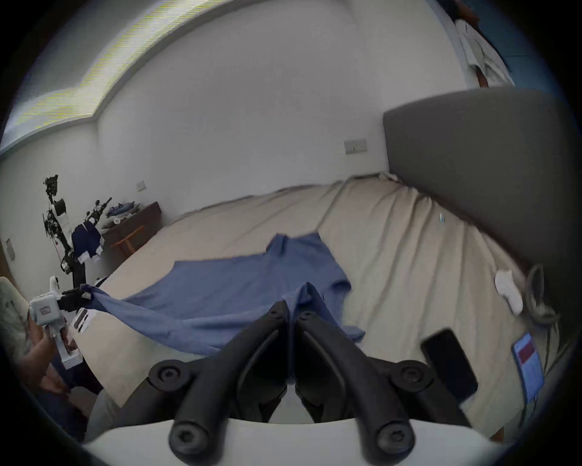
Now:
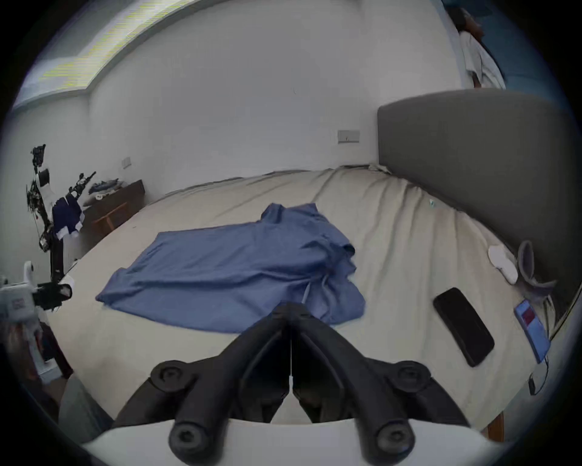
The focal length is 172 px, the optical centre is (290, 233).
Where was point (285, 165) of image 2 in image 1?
[295, 181]
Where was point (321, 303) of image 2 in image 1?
hidden
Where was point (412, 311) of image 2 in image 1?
[398, 353]
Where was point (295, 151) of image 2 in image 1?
[303, 166]
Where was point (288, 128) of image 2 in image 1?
[293, 143]
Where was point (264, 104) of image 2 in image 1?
[267, 122]
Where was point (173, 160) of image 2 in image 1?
[185, 182]
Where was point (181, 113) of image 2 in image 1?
[188, 136]
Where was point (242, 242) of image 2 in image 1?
[248, 276]
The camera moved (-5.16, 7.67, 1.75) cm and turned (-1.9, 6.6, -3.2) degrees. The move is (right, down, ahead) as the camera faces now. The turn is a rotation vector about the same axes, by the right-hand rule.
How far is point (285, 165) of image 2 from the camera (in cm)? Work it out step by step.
In image 1: (295, 181)
Lens distortion: small
Corrected for the turn = (295, 181) rotated by (1.9, -6.6, 3.2) degrees = (278, 174)
Disparity in y = 174 - 165 = 9 px, too small to triangulate
Depth: about 128.4 cm
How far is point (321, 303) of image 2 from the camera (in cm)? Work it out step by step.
In image 1: hidden, so can't triangulate
Depth: about 25.8 cm
